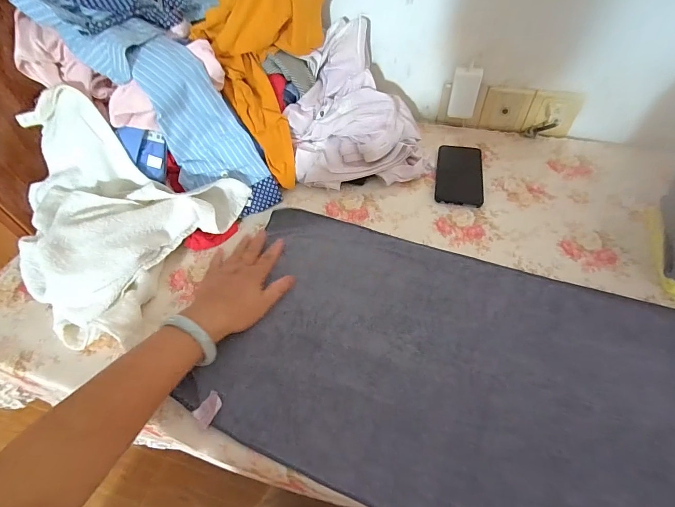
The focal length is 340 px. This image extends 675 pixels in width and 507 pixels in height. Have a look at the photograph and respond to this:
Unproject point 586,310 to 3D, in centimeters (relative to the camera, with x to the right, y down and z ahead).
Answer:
(32.1, 7.4, 43.8)

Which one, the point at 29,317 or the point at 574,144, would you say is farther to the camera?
the point at 574,144

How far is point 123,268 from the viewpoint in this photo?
455 millimetres

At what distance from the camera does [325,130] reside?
1.981 feet

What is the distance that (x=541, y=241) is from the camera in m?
0.509

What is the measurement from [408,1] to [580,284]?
548 millimetres

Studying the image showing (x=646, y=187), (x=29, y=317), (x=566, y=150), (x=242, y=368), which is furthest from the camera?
(x=566, y=150)

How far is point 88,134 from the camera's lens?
48.9 centimetres

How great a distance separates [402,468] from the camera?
33.4cm

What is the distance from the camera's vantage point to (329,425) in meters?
0.363

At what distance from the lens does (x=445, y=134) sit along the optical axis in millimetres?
706

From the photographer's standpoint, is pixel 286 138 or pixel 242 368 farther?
pixel 286 138

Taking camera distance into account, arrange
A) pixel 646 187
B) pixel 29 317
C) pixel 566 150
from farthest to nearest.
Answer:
pixel 566 150 > pixel 646 187 > pixel 29 317

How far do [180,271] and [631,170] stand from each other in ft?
2.594

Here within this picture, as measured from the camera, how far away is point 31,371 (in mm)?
414

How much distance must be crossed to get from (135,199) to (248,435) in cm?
36.2

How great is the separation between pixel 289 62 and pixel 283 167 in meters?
0.194

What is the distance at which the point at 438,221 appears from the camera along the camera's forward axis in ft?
1.796

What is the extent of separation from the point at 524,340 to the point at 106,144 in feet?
2.066

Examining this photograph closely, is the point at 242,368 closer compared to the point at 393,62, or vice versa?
the point at 242,368

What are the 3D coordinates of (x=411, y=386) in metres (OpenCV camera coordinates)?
(0.083, 0.152, 0.382)

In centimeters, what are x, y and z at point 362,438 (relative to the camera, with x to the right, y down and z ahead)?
(2.6, 19.5, 35.4)

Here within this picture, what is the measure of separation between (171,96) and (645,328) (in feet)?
2.274
